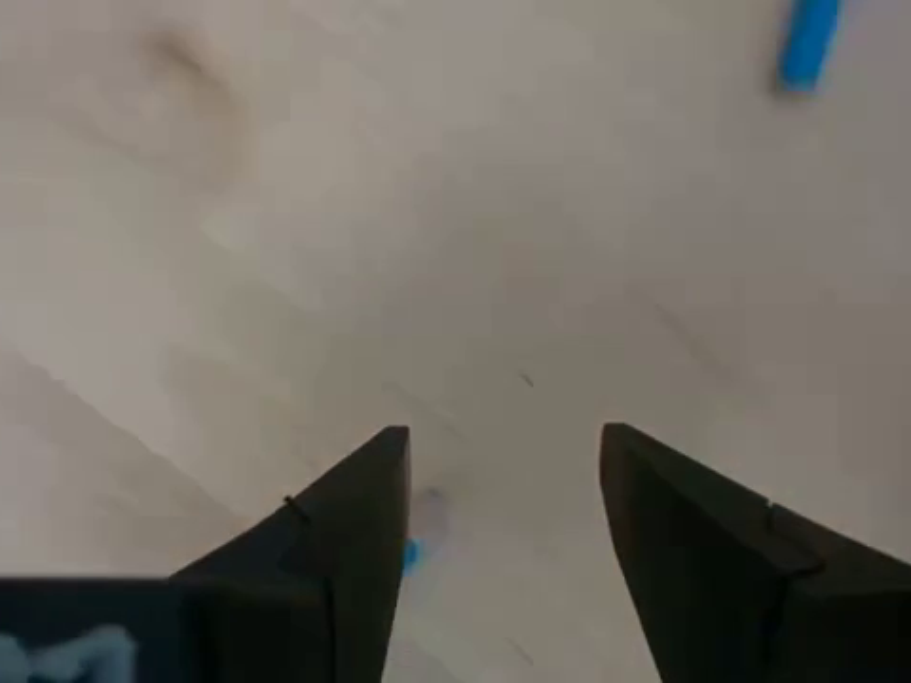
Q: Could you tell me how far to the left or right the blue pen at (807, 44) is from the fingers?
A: Right 0.061 metres
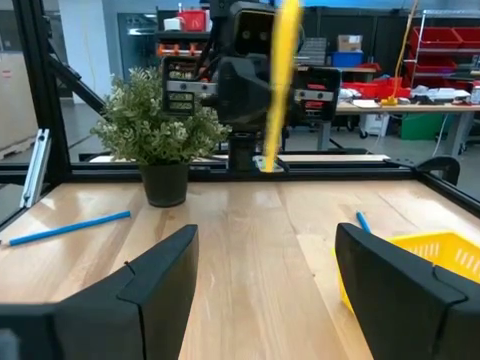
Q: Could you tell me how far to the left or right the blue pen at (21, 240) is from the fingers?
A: Left 0.297 metres
